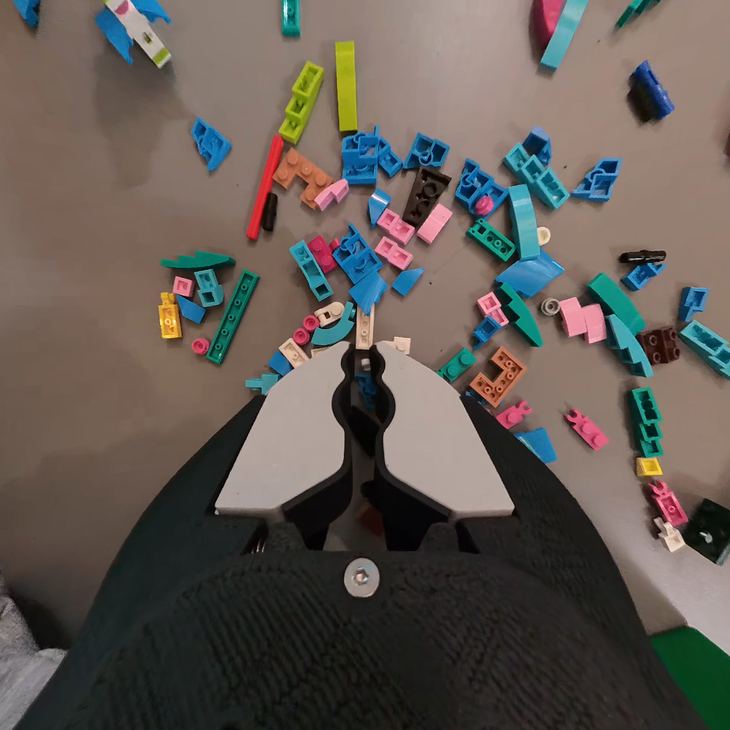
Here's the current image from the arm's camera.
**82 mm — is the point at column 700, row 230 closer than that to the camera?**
No.

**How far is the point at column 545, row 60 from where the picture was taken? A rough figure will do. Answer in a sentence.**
I'd estimate 131 mm.

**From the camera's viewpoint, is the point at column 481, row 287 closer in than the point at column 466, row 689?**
No.

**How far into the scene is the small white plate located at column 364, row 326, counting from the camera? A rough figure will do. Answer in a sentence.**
Its depth is about 146 mm.

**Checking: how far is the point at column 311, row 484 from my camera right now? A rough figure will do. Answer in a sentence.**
The depth is 68 mm.

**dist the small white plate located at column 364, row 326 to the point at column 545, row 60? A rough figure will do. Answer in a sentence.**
It's about 137 mm.

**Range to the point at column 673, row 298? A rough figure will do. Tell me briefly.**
About 140 mm from the camera.

